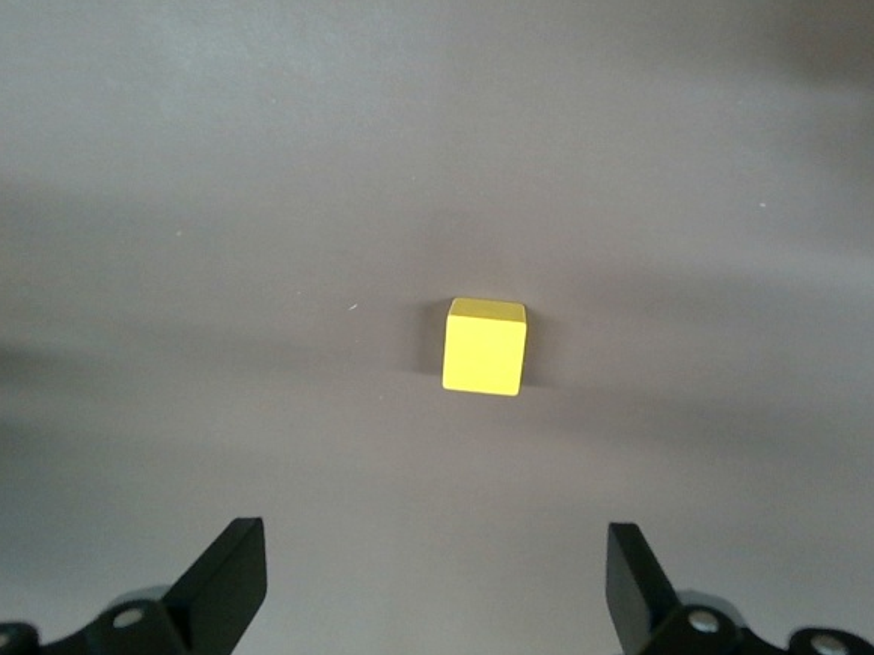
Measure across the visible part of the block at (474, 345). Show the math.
Real size ≈ 5.2 cm
Opposite edges: (443, 342), (525, 350)
Size in the image = √((525 - 443)² + (350 - 342)²) = 82 px
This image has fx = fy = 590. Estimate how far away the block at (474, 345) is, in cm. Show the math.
Depth = focal length × real size / size in the image = 590 × 5.2 / 82 = 37.4 cm
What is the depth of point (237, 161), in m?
0.387
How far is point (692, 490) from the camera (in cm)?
44.0
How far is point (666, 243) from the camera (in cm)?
38.8
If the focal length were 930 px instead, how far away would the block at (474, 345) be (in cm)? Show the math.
Depth = focal length × real size / size in the image = 930 × 5.2 / 82 = 59.0 cm
